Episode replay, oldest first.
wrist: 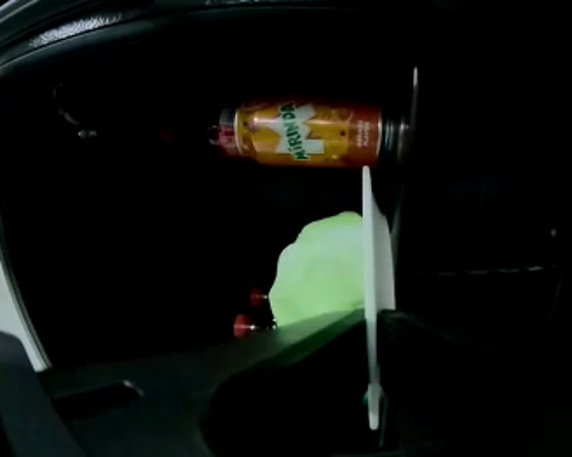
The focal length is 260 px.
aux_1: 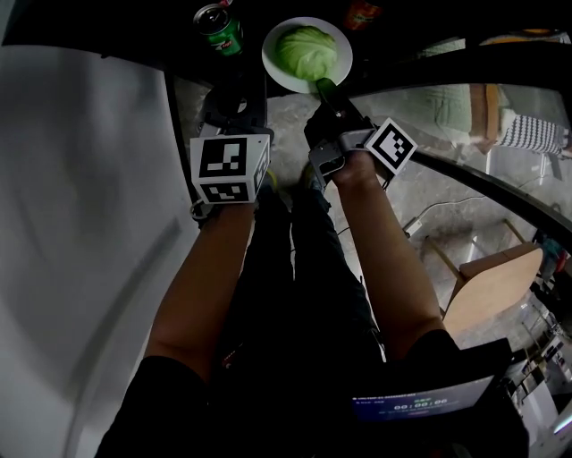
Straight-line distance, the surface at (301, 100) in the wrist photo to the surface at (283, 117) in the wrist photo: 1.8 centimeters.
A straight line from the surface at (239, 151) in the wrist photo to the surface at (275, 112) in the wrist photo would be 4.4 centimeters long.
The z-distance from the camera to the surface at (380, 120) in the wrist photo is 16.5 centimeters.
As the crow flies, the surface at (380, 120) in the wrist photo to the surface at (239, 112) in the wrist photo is 10.5 centimeters.
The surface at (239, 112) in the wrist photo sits 19.2 centimeters from the camera.
